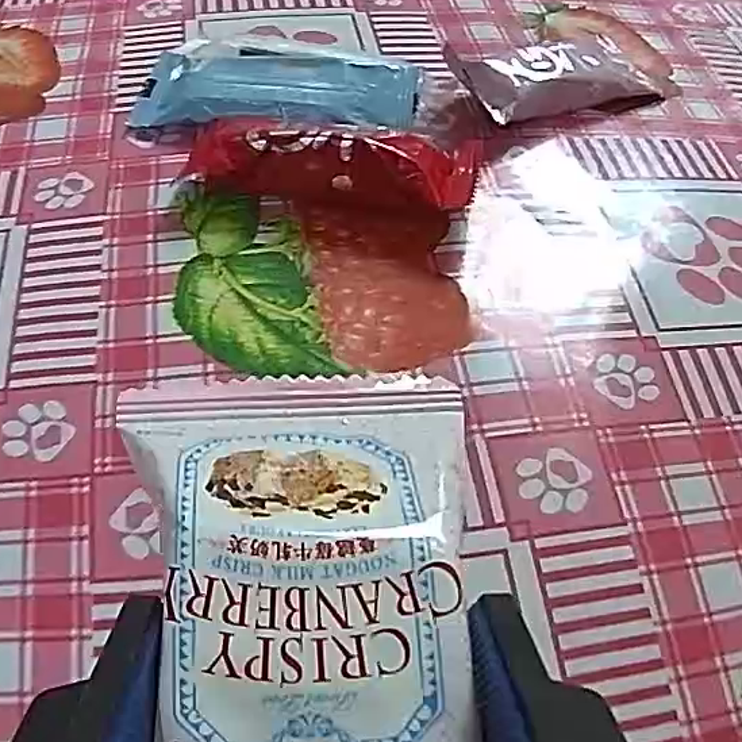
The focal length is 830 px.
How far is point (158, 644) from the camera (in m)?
0.106
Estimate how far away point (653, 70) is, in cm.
30.4
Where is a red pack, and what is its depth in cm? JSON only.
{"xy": [331, 162], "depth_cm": 23.5}
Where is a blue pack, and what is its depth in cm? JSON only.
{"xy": [275, 91], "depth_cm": 25.8}
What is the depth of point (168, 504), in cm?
11.9
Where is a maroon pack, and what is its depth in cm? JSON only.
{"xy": [560, 77], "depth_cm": 26.8}
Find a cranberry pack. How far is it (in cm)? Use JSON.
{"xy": [303, 610], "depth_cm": 11.0}
